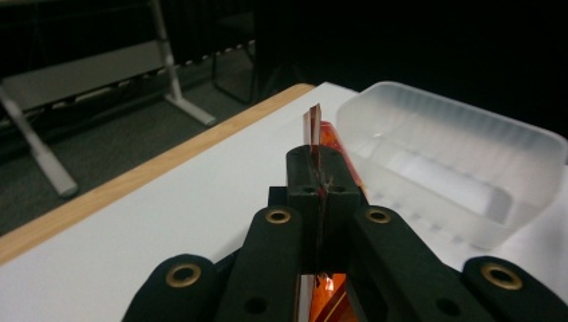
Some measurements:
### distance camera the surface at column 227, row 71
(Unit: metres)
2.20 m

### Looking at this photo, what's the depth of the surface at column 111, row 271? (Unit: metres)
0.30 m

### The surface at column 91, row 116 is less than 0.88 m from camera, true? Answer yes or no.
no

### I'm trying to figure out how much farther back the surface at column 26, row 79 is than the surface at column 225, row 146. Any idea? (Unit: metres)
0.79 m

